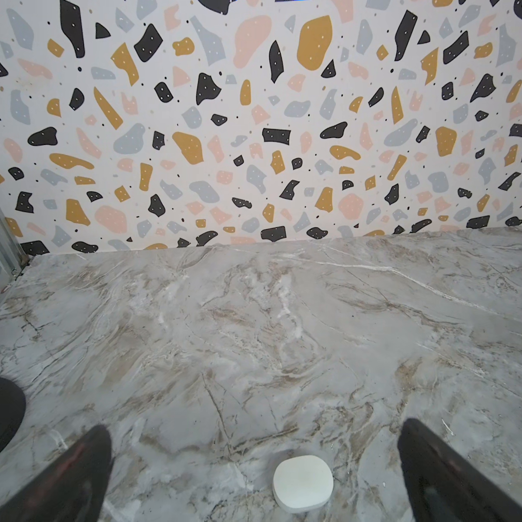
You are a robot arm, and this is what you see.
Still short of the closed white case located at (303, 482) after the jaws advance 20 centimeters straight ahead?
no
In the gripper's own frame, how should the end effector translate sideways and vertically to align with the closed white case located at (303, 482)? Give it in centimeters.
right: 4.8 centimeters / down: 21.0 centimeters
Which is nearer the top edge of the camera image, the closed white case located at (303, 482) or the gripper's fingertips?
the gripper's fingertips
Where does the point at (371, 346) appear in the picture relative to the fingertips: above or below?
above
